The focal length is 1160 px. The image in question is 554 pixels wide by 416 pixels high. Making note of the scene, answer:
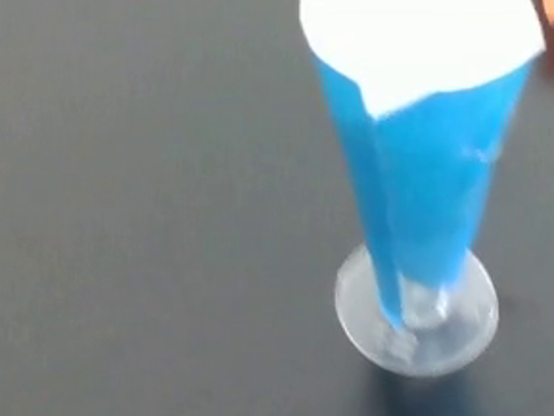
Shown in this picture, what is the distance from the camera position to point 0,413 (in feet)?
1.226

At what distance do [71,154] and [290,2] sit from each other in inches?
4.51

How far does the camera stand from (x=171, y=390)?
1.226 feet

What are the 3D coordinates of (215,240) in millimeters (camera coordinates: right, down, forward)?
(-21, 11, 411)

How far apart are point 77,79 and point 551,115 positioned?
186 mm

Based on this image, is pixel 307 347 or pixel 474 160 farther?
pixel 307 347

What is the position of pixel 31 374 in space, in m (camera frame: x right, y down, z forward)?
(-0.076, 0.052, 0.382)

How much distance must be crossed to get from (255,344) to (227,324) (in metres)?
0.012

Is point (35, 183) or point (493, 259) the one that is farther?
point (35, 183)

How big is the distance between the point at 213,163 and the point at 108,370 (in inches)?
3.59

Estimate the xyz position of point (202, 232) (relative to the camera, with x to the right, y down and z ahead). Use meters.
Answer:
(-0.026, 0.009, 0.414)

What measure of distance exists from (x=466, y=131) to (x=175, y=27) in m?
0.224

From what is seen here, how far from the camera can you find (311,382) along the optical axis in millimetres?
371

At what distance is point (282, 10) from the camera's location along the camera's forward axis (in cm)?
48.8

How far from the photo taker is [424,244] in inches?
13.11

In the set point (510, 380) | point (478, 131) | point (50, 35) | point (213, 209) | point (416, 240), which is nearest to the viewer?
point (478, 131)

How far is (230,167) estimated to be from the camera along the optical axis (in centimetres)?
43.3

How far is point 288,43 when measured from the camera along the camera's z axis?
474 mm

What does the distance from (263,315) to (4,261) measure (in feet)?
0.301

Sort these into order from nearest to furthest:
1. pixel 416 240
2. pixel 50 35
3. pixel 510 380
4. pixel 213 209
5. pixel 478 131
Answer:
pixel 478 131
pixel 416 240
pixel 510 380
pixel 213 209
pixel 50 35

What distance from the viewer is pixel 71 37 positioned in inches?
19.06

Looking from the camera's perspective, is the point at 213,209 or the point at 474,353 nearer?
the point at 474,353

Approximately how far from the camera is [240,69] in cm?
46.6
